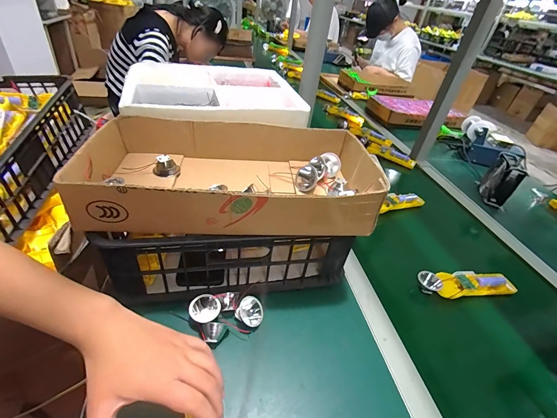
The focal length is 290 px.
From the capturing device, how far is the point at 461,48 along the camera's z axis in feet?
2.56

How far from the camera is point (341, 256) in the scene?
19.06 inches

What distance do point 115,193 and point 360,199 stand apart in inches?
12.02

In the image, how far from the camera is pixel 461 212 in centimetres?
87.5

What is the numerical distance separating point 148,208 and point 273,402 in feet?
0.97

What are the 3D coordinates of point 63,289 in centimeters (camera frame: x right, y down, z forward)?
(-20.9, 7.8, 27.8)

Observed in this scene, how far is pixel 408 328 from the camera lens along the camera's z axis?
0.98 meters

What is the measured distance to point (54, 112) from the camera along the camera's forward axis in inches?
25.28

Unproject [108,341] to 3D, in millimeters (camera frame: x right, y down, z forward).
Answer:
(-163, 127, 273)

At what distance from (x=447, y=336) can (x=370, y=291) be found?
1.854 ft

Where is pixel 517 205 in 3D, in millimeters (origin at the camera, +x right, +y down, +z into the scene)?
(743, -9, 891)

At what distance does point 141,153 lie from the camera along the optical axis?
1.701 ft

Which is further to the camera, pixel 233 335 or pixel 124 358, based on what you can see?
pixel 233 335

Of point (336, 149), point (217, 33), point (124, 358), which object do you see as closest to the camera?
point (124, 358)

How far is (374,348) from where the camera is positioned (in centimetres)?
43.3

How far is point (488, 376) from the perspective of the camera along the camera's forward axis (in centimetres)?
78.2

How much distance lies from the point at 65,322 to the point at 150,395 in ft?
0.35

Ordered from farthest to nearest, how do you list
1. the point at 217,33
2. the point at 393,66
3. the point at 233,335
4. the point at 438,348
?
the point at 393,66 > the point at 217,33 > the point at 438,348 > the point at 233,335

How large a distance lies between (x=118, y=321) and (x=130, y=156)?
32.7cm

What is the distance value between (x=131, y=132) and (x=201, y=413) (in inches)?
17.26

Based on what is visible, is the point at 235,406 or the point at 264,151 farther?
the point at 264,151

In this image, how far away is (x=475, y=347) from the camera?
2.734 ft

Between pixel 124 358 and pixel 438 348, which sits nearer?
pixel 124 358
